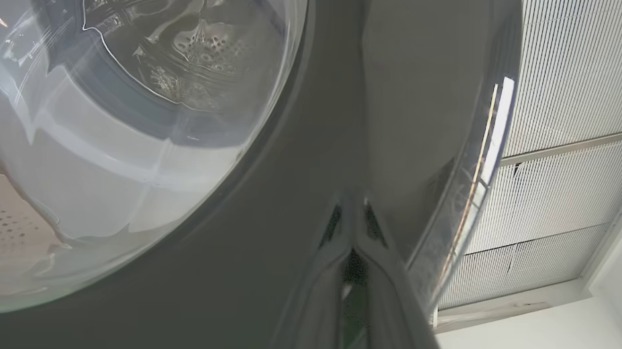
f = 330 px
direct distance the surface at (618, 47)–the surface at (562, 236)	140 centimetres
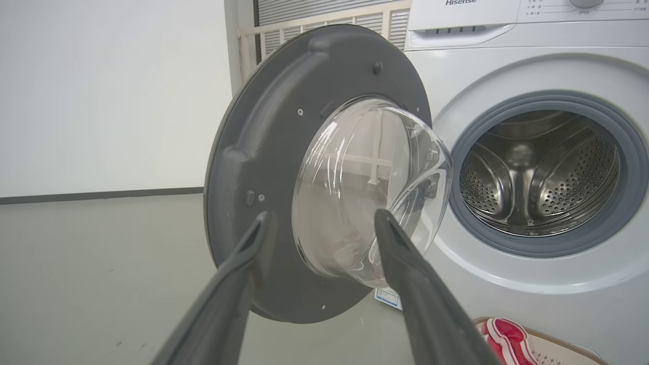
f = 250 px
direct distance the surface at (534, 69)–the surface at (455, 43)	14 centimetres
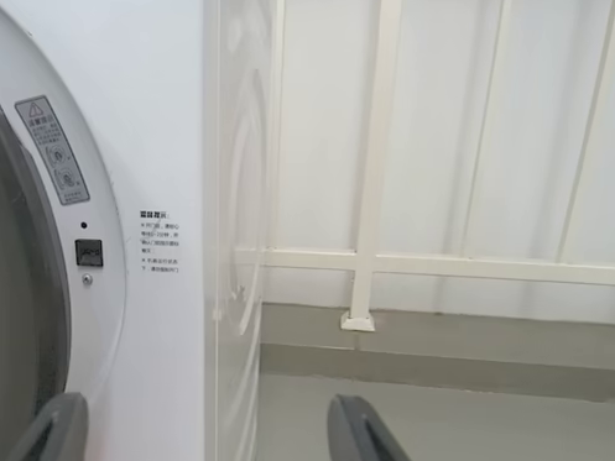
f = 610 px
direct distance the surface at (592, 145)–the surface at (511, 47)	23 centimetres
